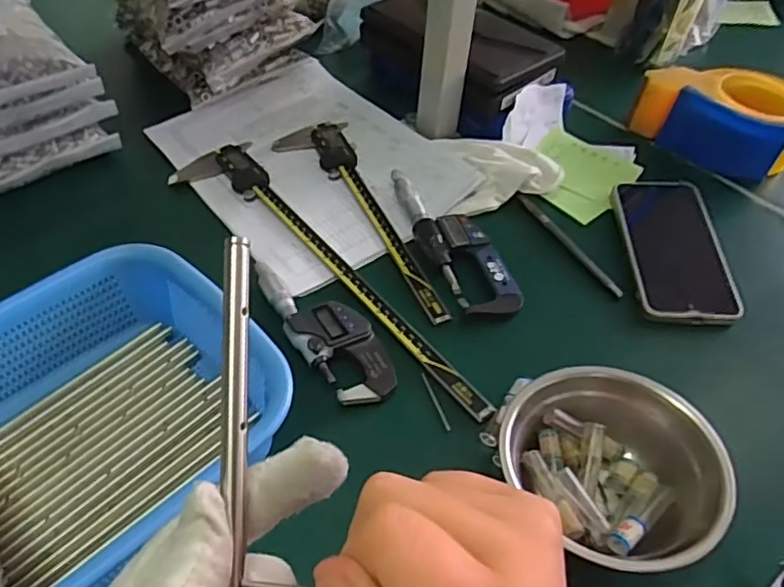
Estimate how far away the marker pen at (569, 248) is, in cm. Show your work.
Edge pixels: (519, 194), (622, 298)
True size parallel to the image plane ≈ 12.7 cm
Size in the image = sqrt((622 - 519)^2 + (298 - 194)^2) = 146 px
Focal length ≈ 610 px
Distance from the camera = focal length * true size / size in the image = 610 * 12.7 / 146 = 53.1 cm
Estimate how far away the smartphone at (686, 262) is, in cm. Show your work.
Edge pixels: (654, 181), (697, 325)
True size parallel to the image plane ≈ 12.6 cm
Size in the image = sqrt((697 - 654)^2 + (325 - 181)^2) = 150 px
Distance from the camera = focal length * true size / size in the image = 610 * 12.6 / 150 = 51.2 cm
